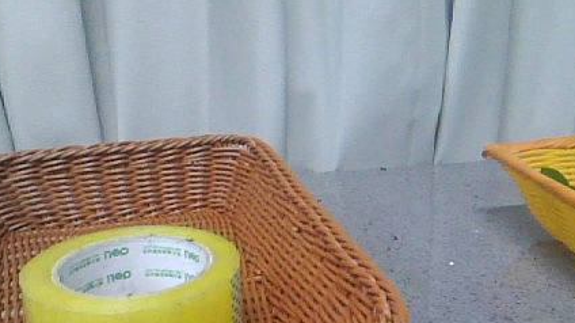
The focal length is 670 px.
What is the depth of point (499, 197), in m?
0.631
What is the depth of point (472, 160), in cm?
74.2
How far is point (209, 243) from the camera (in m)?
0.371
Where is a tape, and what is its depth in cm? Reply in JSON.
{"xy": [82, 308], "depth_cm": 30.1}
